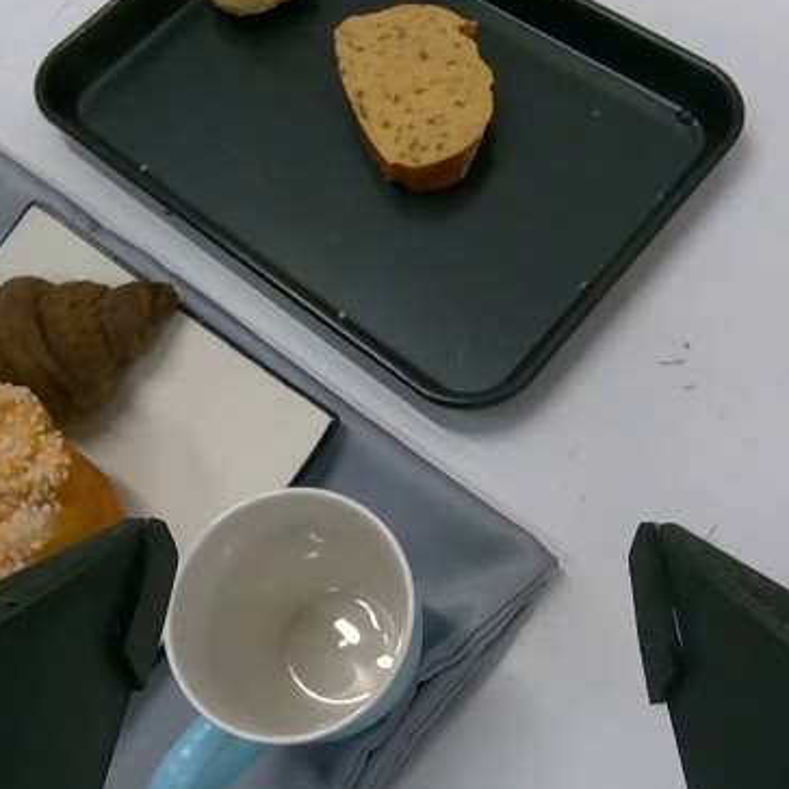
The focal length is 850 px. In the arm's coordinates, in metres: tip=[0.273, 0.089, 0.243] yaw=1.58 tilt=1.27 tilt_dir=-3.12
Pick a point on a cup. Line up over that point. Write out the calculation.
Cup: at (293, 621)
Going straight down, the gripper lands at: (456, 684)
Gap right in the picture ≈ -0.066 m
Gap up in the picture ≈ 0.025 m
Picture right, in the arm's axes = (cos(yaw), sin(yaw)) = (cos(1.58), sin(1.58)) = (-0.009, 1.000)
Picture up, in the arm's axes = (-sin(yaw), cos(yaw)) = (-1.000, -0.009)
Move = gap right * picture right + gap up * picture up = -0.066 * (-0.009, 1.000) + 0.025 * (-1.000, -0.009) = (-0.024, -0.066) m
Goal = tip + move = (0.273, 0.089) + (-0.024, -0.066) = (0.249, 0.023) m
Distance to move = sqrt((-0.024)^2 + (-0.066)^2) = 0.070 m
Lined up before the move (within 0.02 m)? 0.070 >= 0.02, so no
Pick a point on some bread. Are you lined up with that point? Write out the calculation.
Bread: at (415, 74)
Going straight down, the gripper lands at: (456, 684)
Gap right in the picture ≈ -0.017 m
Gap up in the picture ≈ 0.310 m
Picture right, in the arm's axes = (cos(yaw), sin(yaw)) = (cos(1.58), sin(1.58)) = (-0.009, 1.000)
Picture up, in the arm's axes = (-sin(yaw), cos(yaw)) = (-1.000, -0.009)
Move = gap right * picture right + gap up * picture up = -0.017 * (-0.009, 1.000) + 0.310 * (-1.000, -0.009) = (-0.310, -0.020) m
Goal = tip + move = (0.273, 0.089) + (-0.310, -0.020) = (-0.037, 0.069) m
Distance to move = sqrt((-0.310)^2 + (-0.020)^2) = 0.311 m
Lined up (within 0.02 m)? 0.311 >= 0.02, so no
